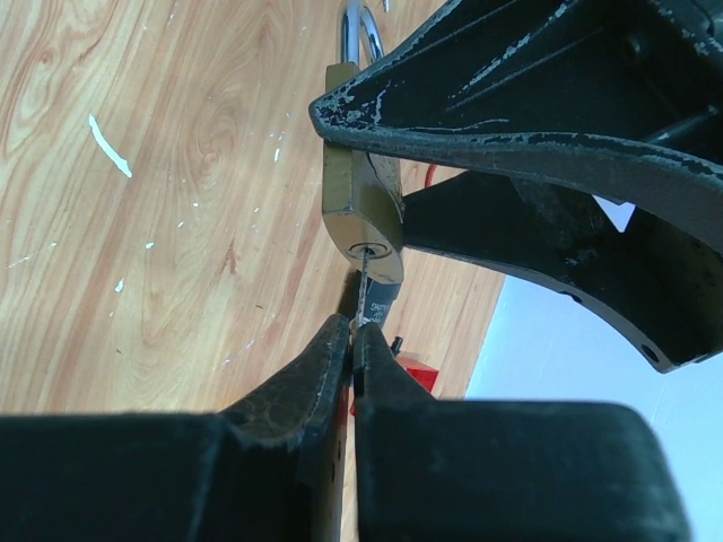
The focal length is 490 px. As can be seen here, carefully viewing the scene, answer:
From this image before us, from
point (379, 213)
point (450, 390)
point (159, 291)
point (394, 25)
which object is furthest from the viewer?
point (450, 390)

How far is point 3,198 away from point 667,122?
243 mm

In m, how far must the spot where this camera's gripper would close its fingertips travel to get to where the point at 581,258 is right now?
0.086

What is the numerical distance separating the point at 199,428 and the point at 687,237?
14.3cm

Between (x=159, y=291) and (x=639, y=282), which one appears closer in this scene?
(x=639, y=282)

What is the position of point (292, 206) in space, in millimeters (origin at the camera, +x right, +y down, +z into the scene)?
(-48, -45, 341)

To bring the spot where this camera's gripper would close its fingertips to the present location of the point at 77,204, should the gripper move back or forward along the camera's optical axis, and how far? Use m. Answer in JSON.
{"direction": "forward", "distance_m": 0.082}

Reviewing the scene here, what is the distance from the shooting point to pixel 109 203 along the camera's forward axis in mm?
243

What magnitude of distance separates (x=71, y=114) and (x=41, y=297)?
0.086 meters

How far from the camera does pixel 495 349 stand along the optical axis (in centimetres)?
72.9

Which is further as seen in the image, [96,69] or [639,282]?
[96,69]

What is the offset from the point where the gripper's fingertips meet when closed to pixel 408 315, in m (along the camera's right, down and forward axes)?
(0.053, 0.030, 0.368)

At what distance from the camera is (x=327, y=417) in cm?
8.0

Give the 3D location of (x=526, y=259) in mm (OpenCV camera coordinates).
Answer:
(60, -4, 175)

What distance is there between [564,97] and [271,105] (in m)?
0.227

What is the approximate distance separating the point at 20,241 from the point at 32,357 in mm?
58

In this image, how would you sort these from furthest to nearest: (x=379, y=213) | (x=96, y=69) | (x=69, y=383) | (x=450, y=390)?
(x=450, y=390), (x=69, y=383), (x=96, y=69), (x=379, y=213)

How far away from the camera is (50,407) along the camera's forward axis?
24.9 centimetres

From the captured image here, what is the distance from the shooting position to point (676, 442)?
58.6 centimetres

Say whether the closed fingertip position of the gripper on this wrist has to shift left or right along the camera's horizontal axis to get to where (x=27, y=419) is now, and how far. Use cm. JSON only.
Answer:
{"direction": "left", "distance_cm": 2.1}

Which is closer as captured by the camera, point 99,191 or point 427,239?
point 427,239

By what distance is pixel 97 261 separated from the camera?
247mm

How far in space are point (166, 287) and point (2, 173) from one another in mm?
99

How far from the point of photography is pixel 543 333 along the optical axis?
0.694 metres

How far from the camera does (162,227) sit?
0.882ft

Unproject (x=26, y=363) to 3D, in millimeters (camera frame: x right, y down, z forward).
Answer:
(-160, 44, 234)

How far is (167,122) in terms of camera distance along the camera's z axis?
25.4 centimetres
